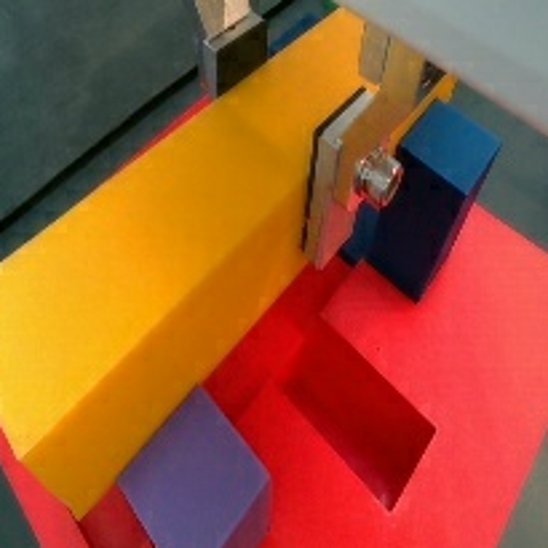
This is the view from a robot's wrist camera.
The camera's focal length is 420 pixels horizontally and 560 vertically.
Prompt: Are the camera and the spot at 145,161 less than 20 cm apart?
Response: yep

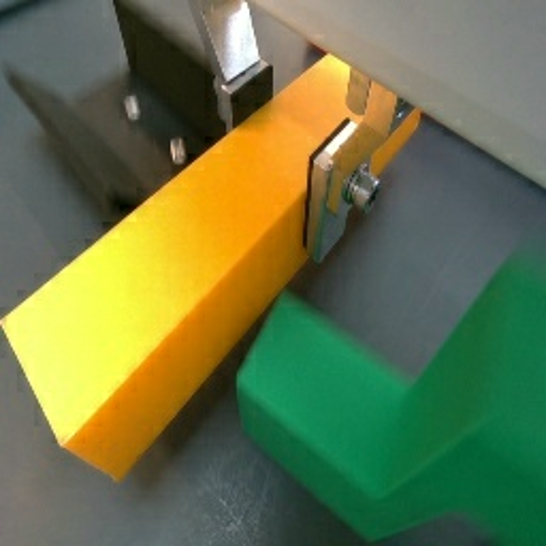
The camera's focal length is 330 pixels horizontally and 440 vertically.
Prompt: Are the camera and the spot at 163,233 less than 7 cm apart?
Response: nope

